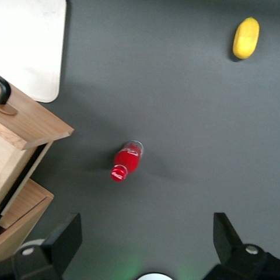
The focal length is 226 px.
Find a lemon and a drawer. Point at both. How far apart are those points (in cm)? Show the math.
Lemon: at (245, 37), depth ≈ 49.5 cm
Drawer: at (4, 125), depth ≈ 28.0 cm
Difference across the image ≈ 44.0 cm
Depth difference = 49.5 - 28.0 = 21.5 cm
Distance = √(difference across the image² + depth difference²) = √(44.0² + 21.5²) = 49.0 cm
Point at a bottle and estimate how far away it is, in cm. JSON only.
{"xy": [126, 162], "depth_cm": 45.8}
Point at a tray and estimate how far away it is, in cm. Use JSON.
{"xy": [22, 41], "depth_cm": 55.2}
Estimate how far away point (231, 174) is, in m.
0.616
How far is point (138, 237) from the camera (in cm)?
66.6
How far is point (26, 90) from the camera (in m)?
0.577
